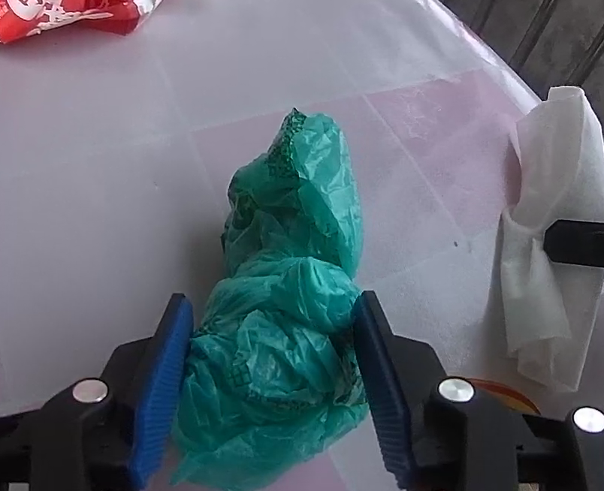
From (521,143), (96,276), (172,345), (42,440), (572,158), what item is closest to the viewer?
(42,440)

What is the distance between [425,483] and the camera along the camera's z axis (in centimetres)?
7.0

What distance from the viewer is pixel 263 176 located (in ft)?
0.453

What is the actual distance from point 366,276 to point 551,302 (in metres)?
0.082

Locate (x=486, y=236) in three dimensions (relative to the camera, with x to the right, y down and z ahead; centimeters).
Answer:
(8.6, -0.3, 20.5)

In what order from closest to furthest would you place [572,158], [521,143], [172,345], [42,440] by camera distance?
[42,440] → [172,345] → [572,158] → [521,143]

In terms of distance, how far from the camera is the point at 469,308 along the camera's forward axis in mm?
184

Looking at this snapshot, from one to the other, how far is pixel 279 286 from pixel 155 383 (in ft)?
0.133

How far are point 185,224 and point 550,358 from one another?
0.525 ft

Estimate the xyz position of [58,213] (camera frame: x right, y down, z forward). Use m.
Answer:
(-0.099, -0.011, 0.170)

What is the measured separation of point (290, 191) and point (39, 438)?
0.308 feet

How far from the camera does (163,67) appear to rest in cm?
22.2

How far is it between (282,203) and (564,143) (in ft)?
0.504

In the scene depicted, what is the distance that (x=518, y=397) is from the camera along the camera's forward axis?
0.548 ft

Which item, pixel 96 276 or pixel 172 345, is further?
pixel 96 276

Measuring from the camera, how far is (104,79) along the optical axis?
211 millimetres

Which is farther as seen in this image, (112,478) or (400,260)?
(400,260)

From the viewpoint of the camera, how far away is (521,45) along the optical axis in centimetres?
93.3

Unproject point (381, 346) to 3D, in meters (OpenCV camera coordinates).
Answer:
(0.017, 0.022, 0.097)

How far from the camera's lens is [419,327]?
0.176 m

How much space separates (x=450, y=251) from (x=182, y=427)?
0.452 ft

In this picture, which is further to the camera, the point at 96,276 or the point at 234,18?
the point at 234,18

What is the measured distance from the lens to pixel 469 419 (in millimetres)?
72
